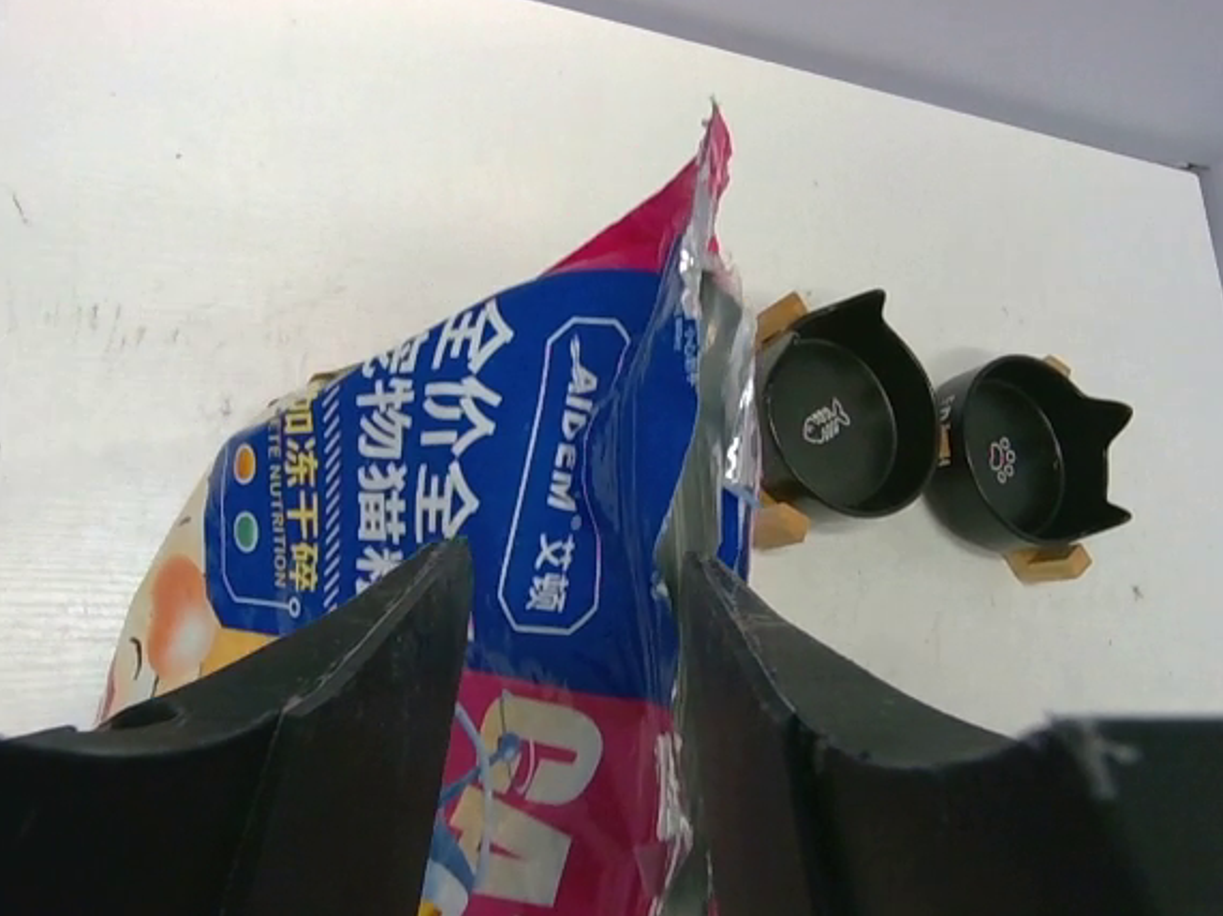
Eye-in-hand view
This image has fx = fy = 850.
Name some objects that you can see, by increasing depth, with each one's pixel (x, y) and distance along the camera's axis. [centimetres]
1. wooden bowl stand: [777, 524], 46.8 cm
2. black pet bowl: [848, 423], 52.3 cm
3. black pet bowl: [1024, 462], 57.4 cm

